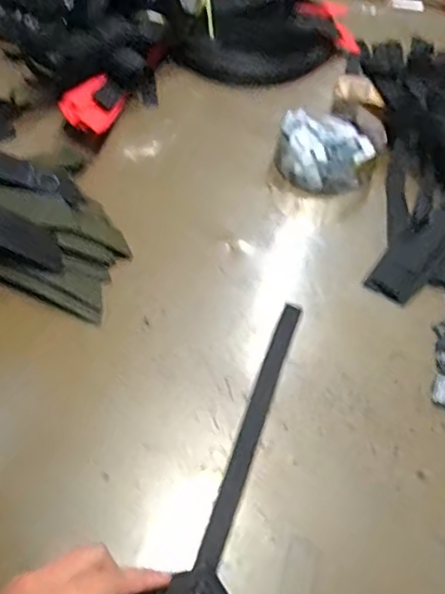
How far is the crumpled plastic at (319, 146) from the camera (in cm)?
54.2
